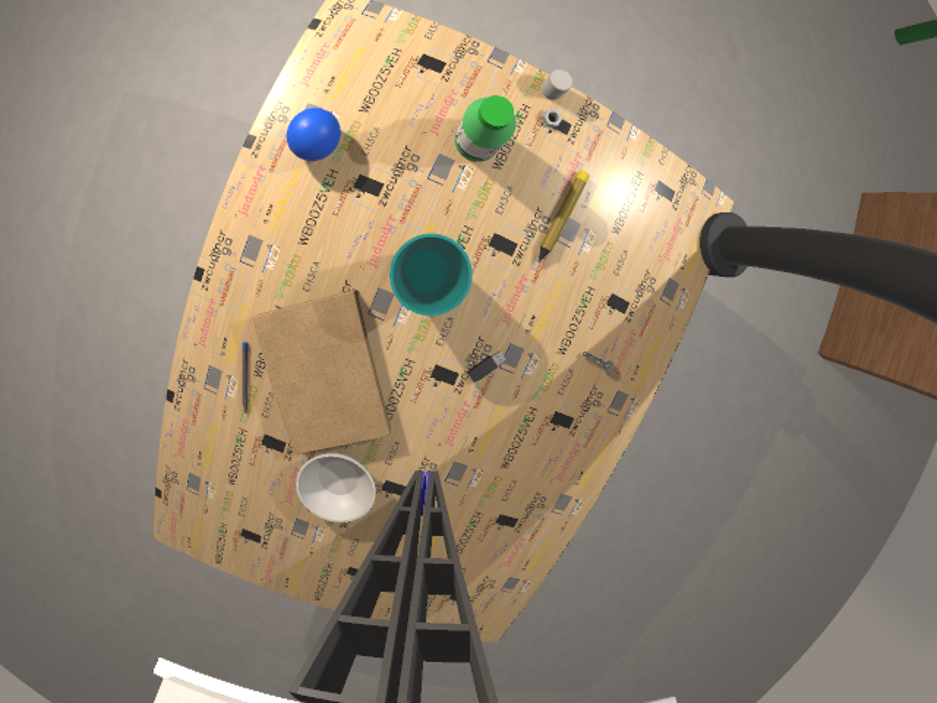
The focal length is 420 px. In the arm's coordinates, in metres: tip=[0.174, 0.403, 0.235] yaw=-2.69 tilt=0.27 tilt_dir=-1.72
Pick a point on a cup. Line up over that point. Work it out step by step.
Cup: pixel (431, 274)
Where the gripper would land: (412, 328)
Offset right in the picture ≈ 0.022 m
Offset up in the picture ≈ 0.059 m
Picture right, in the arm's axes = (cos(yaw), sin(yaw)) = (cos(-2.69), sin(-2.69)) = (-0.900, -0.436)
Picture up, in the arm's axes = (-sin(yaw), cos(yaw)) = (0.436, -0.900)
Move = offset right × picture right + offset up × picture up = 0.022 × (-0.900, -0.436) + 0.059 × (0.436, -0.900) = (0.006, -0.063) m
Goal = tip + move = (0.174, 0.403) + (0.006, -0.063) = (0.180, 0.340) m
Length of the move = √(0.006² + (-0.063)²) = 0.063 m
Already lined up (within 0.02 m)? 0.063 ≥ 0.02, so no
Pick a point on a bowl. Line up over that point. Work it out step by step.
Bowl: pixel (336, 488)
Where the gripper would land: (412, 328)
Offset right in the picture ≈ -0.105 m
Offset up in the picture ≈ -0.197 m
Picture right, in the arm's axes = (cos(yaw), sin(yaw)) = (cos(-2.69), sin(-2.69)) = (-0.900, -0.436)
Picture up, in the arm's axes = (-sin(yaw), cos(yaw)) = (0.436, -0.900)
Move = offset right × picture right + offset up × picture up = -0.105 × (-0.900, -0.436) + (-0.197) × (0.436, -0.900) = (0.009, 0.223) m
Goal = tip + move = (0.174, 0.403) + (0.009, 0.223) = (0.183, 0.626) m
Length of the move = √(0.009² + 0.223²) = 0.223 m
Already lined up (within 0.02 m)? 0.223 ≥ 0.02, so no
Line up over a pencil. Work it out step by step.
Pencil: pixel (245, 374)
Where the gripper would land: (412, 328)
Offset right in the picture ≈ -0.197 m
Offset up in the picture ≈ -0.044 m
Picture right, in the arm's axes = (cos(yaw), sin(yaw)) = (cos(-2.69), sin(-2.69)) = (-0.900, -0.436)
Picture up, in the arm's axes = (-sin(yaw), cos(yaw)) = (0.436, -0.900)
Move = offset right × picture right + offset up × picture up = -0.197 × (-0.900, -0.436) + (-0.044) × (0.436, -0.900) = (0.158, 0.125) m
Goal = tip + move = (0.174, 0.403) + (0.158, 0.125) = (0.332, 0.528) m
Length of the move = √(0.158² + 0.125²) = 0.201 m
Already lined up (within 0.02 m)? 0.201 ≥ 0.02, so no
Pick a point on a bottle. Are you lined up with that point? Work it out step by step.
Bottle: pixel (485, 128)
Where the gripper would land: (412, 328)
Offset right in the picture ≈ 0.064 m
Offset up in the picture ≈ 0.197 m
Picture right, in the arm's axes = (cos(yaw), sin(yaw)) = (cos(-2.69), sin(-2.69)) = (-0.900, -0.436)
Picture up, in the arm's axes = (-sin(yaw), cos(yaw)) = (0.436, -0.900)
Move = offset right × picture right + offset up × picture up = 0.064 × (-0.900, -0.436) + 0.197 × (0.436, -0.900) = (0.028, -0.205) m
Goal = tip + move = (0.174, 0.403) + (0.028, -0.205) = (0.202, 0.198) m
Length of the move = √(0.028² + (-0.205)²) = 0.207 m
Lined up (within 0.02 m)? 0.207 ≥ 0.02, so no
